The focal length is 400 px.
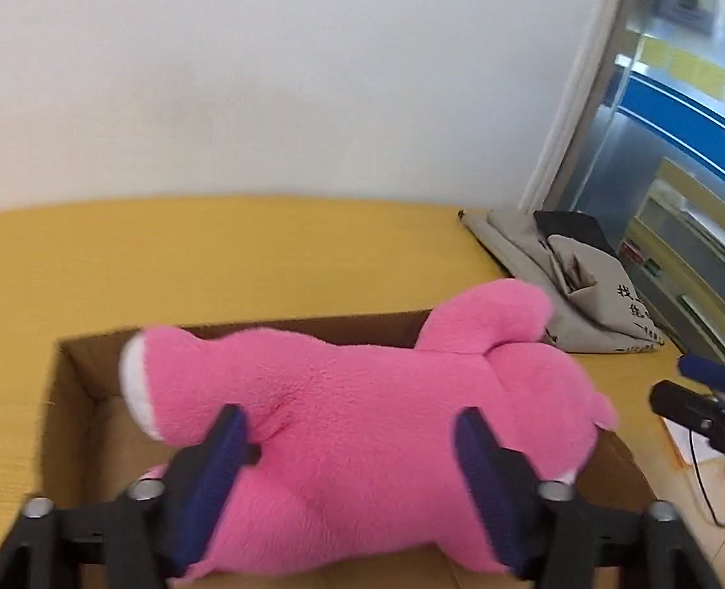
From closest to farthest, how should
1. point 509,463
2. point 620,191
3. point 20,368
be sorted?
point 509,463 → point 20,368 → point 620,191

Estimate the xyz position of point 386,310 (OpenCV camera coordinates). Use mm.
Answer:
(29, 19, 469)

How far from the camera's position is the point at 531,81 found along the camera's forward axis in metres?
0.651

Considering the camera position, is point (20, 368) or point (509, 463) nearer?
point (509, 463)

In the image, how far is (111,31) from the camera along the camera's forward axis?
1.203 feet

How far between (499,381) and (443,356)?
0.045 meters

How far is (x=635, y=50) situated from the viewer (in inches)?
23.77

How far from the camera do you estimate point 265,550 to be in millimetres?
179

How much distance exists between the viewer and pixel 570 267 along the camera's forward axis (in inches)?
22.24

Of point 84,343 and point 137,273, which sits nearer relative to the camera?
point 84,343

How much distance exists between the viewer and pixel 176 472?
7.9 cm

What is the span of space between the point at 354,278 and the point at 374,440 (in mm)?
310

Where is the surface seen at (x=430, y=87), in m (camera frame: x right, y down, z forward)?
(0.118, -0.353, 0.605)

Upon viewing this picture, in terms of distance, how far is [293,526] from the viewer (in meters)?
0.187

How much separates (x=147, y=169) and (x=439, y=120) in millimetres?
502

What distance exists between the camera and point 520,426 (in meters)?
0.245

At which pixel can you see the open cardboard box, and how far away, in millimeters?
(80, 374), 238 millimeters

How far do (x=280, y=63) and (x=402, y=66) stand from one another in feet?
0.646
